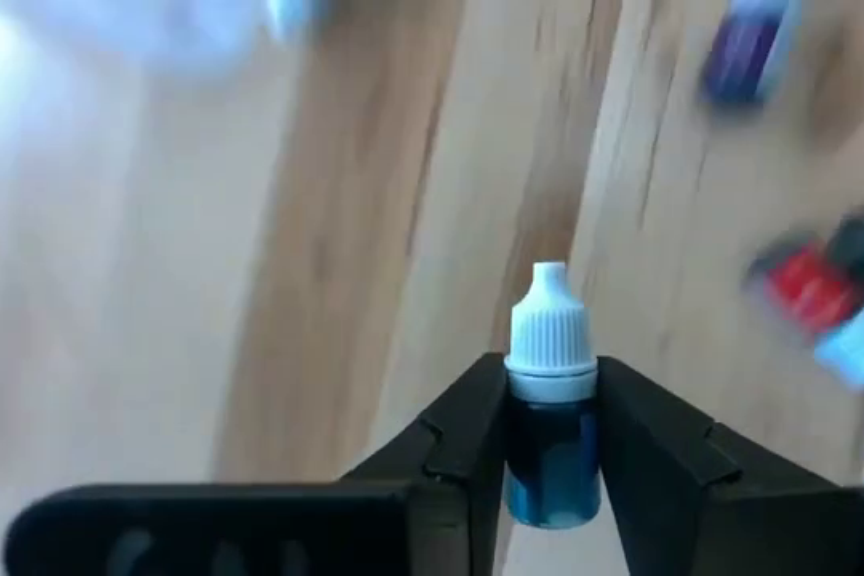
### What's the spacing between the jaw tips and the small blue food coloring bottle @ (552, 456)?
It measures 2.0 centimetres.

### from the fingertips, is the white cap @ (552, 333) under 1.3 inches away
Yes.

